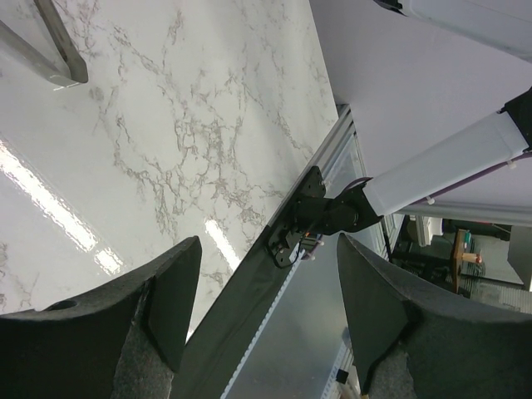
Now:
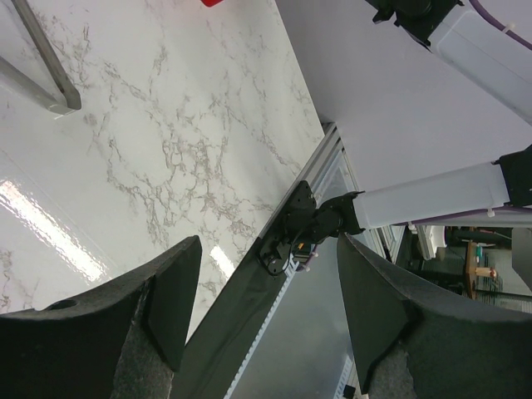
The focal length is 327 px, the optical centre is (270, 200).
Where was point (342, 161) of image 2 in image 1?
[353, 146]
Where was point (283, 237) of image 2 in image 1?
[292, 225]
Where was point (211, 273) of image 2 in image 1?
[219, 263]
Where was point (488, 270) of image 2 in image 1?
[474, 256]
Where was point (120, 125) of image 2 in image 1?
[130, 101]
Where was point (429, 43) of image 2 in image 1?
moved
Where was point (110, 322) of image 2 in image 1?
on the gripper
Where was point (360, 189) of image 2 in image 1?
[367, 175]
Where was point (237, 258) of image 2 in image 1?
[245, 248]
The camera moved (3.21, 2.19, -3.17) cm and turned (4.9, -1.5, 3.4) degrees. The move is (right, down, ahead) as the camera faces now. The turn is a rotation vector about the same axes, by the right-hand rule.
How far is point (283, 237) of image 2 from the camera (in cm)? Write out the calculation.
Same point in image 1: (292, 225)
Lens distortion: small
Without the rotation = (292, 225) rotated by (-4.9, 1.5, -3.4) degrees = (303, 252)
Disparity in x = 303 - 283 = 20 px
Pixels from centre = 303 - 270 = 33 px
Depth = (focal length * move right - pixels from centre * move ahead) / disparity = (327 * 3.21 - 33 * (-3.17)) / 20 = (1049.67 - (-104.61)) / 20 = 1154.28 / 20 = 57.7 cm
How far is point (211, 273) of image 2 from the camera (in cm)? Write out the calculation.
Same point in image 1: (219, 263)
Lens distortion: small
Without the rotation = (219, 263) rotated by (-4.9, 1.5, -3.4) degrees = (231, 295)
Disparity in y = 295 - 273 = 22 px
Pixels from centre = 295 - 200 = 95 px
Depth = (focal length * move down - pixels from centre * move ahead) / disparity = (327 * 2.19 - 95 * (-3.17)) / 22 = (716.13 - (-301.15)) / 22 = 1017.28 / 22 = 46.2 cm
